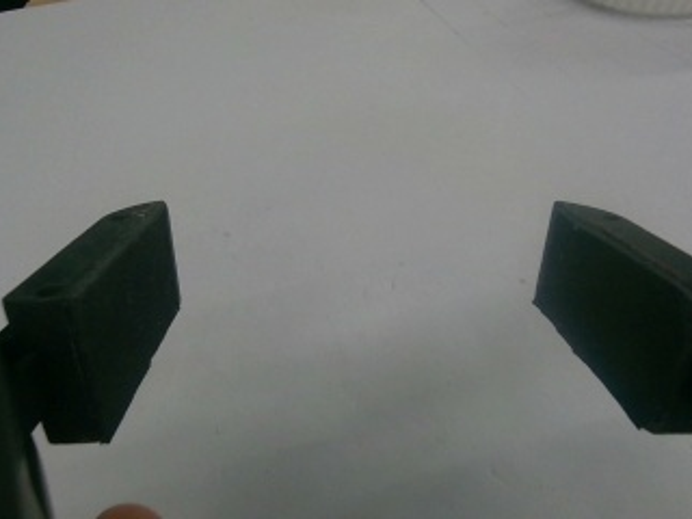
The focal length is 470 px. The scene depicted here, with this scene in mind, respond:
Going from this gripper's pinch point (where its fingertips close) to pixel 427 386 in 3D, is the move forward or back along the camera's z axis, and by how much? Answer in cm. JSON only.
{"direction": "forward", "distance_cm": 2.5}

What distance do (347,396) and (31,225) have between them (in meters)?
0.144

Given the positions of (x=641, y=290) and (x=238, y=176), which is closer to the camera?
(x=641, y=290)

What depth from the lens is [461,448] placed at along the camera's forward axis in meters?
0.121

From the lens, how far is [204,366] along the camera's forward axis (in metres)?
0.139

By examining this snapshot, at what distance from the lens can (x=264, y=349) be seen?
0.142m

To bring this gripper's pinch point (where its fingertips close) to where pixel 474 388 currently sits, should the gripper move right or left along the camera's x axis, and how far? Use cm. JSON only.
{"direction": "right", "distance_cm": 3.4}

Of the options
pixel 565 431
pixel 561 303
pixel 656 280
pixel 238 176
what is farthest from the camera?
pixel 238 176

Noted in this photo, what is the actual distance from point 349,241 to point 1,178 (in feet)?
0.526

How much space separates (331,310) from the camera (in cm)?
15.0

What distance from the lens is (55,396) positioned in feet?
0.227

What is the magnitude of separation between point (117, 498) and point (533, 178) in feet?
0.576

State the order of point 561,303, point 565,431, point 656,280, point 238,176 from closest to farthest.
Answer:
1. point 656,280
2. point 561,303
3. point 565,431
4. point 238,176

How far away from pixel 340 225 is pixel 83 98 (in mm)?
168

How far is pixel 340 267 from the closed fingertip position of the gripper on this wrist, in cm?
5.4

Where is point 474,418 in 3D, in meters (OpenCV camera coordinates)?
(0.034, 0.043, 0.126)

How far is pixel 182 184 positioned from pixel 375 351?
0.109m

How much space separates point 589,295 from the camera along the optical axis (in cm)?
9.1

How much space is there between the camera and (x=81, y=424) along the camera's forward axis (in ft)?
0.233

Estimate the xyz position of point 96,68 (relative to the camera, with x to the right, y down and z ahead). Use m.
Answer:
(-0.143, -0.109, 0.263)

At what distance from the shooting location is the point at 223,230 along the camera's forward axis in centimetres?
17.5

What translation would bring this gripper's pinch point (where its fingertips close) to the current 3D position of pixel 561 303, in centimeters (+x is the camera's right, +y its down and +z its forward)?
(4.3, 1.4, -0.9)

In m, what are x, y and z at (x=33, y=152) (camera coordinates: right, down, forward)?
(-0.145, -0.050, 0.213)

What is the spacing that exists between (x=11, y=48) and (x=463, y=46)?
10.80 inches

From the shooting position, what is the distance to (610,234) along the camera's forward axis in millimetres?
86

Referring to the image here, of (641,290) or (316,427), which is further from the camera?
(316,427)
